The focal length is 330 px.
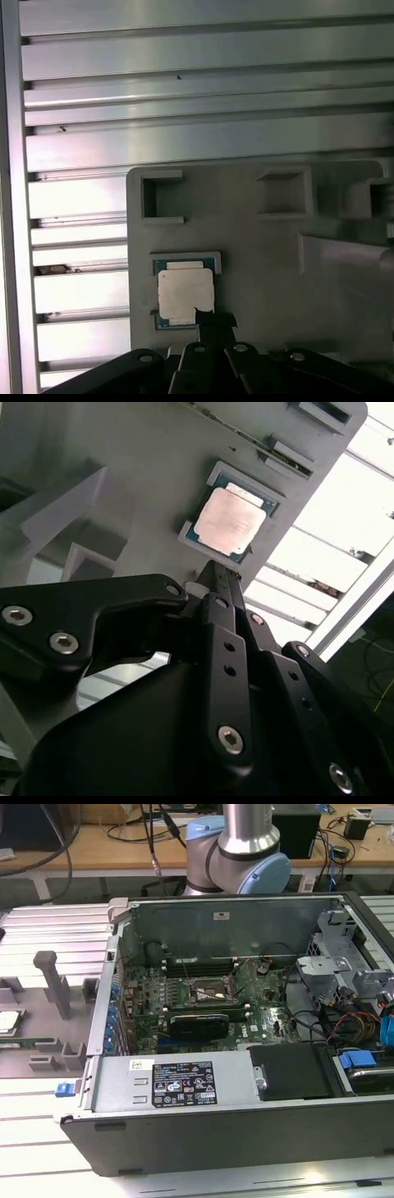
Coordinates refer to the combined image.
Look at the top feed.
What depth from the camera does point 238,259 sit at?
0.882ft

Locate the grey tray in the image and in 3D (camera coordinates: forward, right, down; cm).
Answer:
(261,271), at (26.9, 5.3, 6.2)

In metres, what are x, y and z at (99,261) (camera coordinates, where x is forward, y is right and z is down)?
(0.273, -0.082, 0.054)

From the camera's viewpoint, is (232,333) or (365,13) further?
(365,13)

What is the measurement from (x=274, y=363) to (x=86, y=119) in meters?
0.243

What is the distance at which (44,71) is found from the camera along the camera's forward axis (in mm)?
280

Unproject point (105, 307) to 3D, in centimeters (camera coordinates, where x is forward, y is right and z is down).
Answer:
(27.0, -7.7, 9.3)

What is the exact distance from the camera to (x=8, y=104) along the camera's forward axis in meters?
0.278

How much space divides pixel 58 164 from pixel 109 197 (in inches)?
2.08

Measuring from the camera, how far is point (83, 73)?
281 mm

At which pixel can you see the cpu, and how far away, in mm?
(186, 296), 251 mm

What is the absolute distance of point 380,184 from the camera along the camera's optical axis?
0.241 metres

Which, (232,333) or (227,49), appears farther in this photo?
(227,49)

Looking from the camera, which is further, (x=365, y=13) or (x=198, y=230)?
(x=365, y=13)

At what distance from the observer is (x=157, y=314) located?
25.4 centimetres

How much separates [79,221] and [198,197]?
104mm

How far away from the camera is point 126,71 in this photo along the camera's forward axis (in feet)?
0.925

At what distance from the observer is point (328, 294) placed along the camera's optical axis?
27.0cm

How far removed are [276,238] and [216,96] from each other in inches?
5.18
